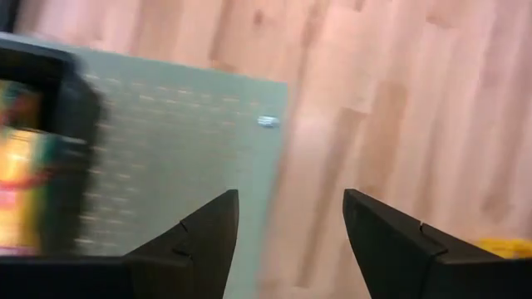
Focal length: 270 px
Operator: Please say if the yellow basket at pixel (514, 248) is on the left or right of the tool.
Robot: Should be right.
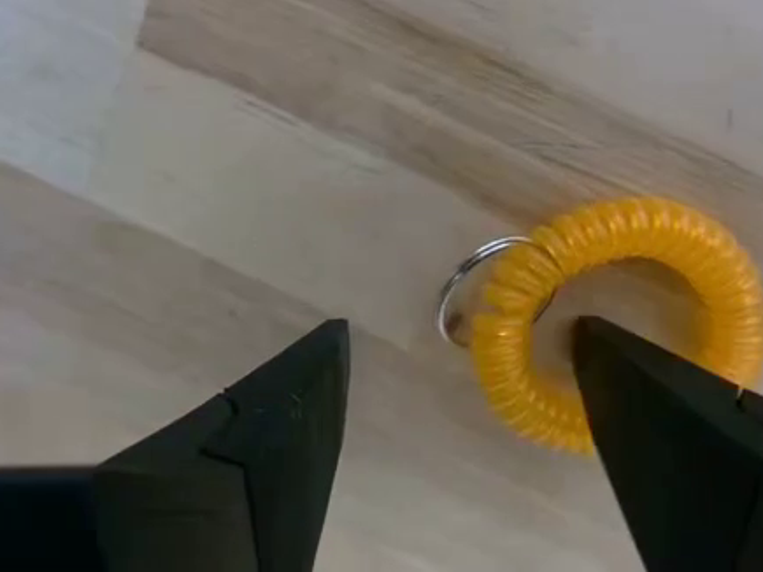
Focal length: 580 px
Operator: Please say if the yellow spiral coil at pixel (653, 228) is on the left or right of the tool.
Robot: Should be right.
